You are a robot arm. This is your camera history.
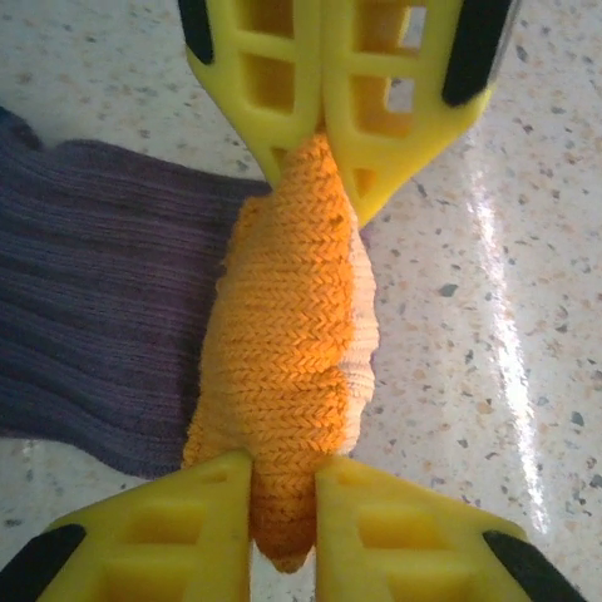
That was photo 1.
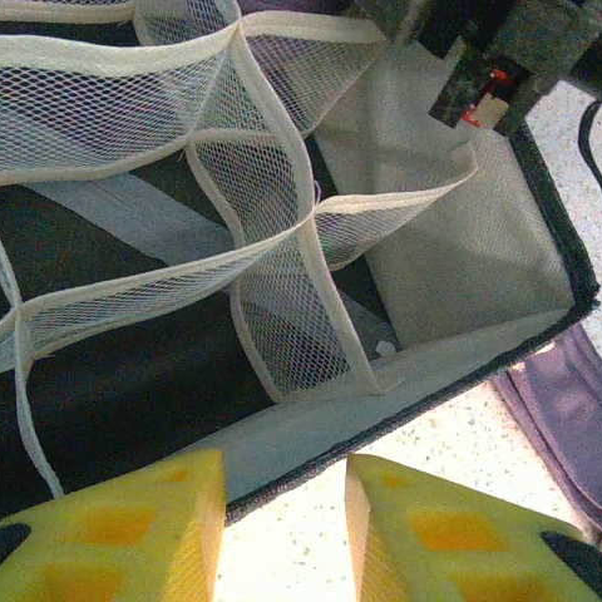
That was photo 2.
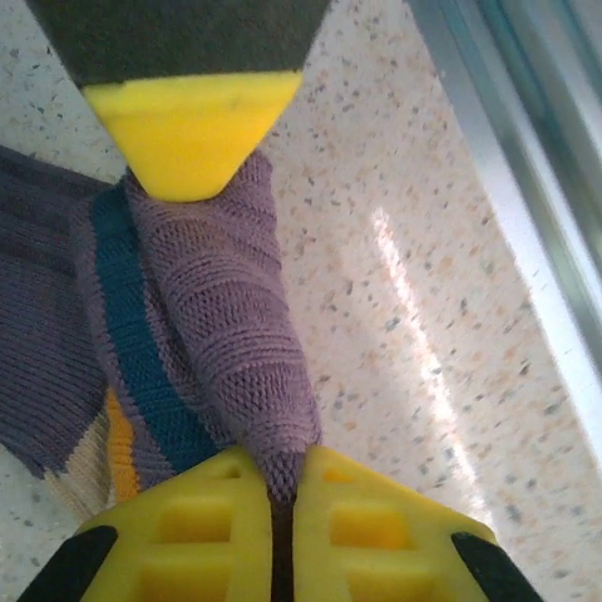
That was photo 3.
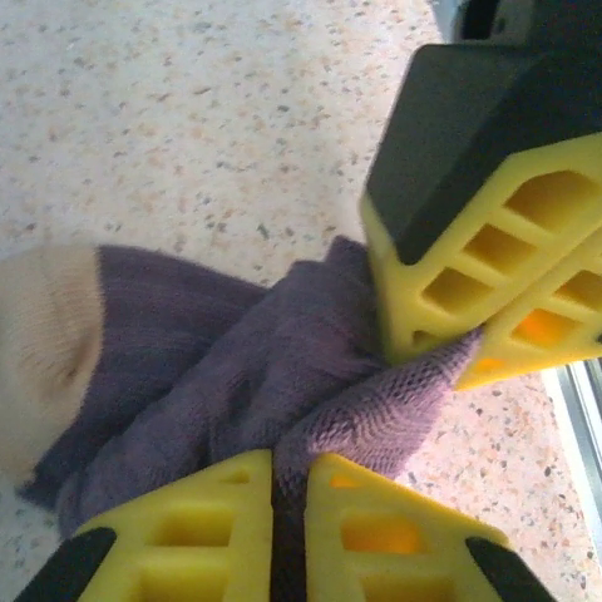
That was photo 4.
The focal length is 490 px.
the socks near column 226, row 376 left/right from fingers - 1.3 cm to the left
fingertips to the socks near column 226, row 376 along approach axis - 2.6 cm
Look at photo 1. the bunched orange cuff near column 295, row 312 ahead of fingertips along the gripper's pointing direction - 0.7 cm
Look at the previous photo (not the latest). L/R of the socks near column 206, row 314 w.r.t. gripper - left
